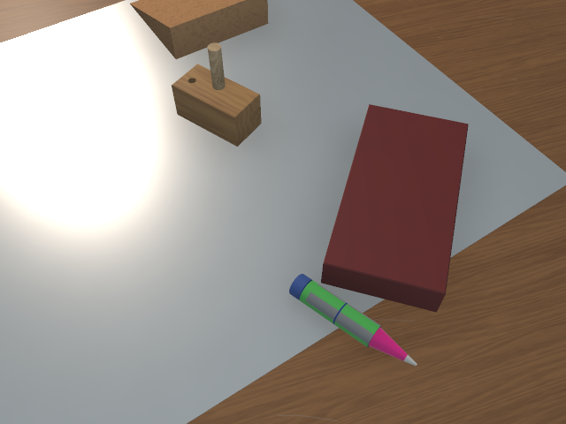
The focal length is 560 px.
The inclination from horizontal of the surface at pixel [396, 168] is 0°.
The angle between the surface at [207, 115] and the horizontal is 90°.
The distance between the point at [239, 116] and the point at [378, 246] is 16.0 cm.
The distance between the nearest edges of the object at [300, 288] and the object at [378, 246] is 0.6 cm.
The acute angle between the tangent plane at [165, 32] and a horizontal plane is 89°.
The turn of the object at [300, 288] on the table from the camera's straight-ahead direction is 52°.
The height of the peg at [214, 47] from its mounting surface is 4.0 cm.
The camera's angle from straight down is 36°.
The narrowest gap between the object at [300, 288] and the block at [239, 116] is 14.1 cm.
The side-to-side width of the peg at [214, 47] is 1.1 cm.
